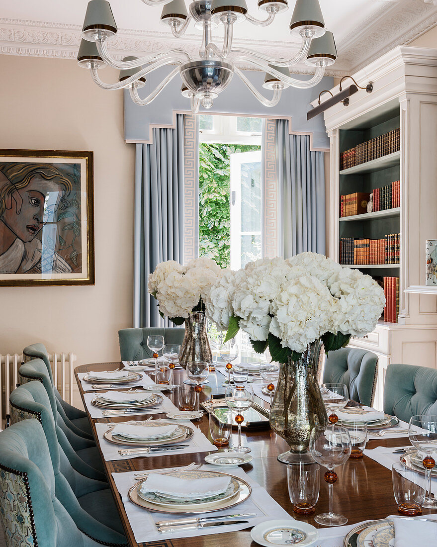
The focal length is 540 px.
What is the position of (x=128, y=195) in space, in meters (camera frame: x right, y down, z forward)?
(-0.73, -0.63, 4.32)

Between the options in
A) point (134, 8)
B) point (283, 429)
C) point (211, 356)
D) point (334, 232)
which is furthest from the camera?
point (334, 232)

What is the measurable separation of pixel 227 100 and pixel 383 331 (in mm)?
2241

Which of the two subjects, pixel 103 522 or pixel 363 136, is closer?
pixel 103 522

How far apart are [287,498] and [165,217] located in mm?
3258

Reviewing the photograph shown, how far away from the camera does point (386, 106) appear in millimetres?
3742

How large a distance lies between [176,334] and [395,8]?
263cm

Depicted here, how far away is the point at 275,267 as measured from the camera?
142cm

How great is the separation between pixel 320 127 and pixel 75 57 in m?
2.09

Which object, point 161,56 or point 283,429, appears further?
point 161,56

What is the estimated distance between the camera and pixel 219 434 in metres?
1.58

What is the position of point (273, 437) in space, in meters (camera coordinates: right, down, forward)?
(0.18, 0.53, 1.73)

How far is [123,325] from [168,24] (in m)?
2.48

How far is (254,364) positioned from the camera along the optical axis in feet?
9.59

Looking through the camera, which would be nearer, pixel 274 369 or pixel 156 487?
pixel 156 487

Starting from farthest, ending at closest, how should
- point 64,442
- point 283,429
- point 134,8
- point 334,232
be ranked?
point 334,232 > point 134,8 > point 64,442 > point 283,429

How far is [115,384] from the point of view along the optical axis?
2.49m

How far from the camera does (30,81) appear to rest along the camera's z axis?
13.4 feet

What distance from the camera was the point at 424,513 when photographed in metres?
1.16

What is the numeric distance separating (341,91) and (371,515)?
3450mm

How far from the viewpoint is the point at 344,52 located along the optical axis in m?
4.40

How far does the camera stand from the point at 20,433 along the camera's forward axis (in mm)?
1273

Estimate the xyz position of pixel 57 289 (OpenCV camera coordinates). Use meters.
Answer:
(-1.24, 0.12, 4.16)
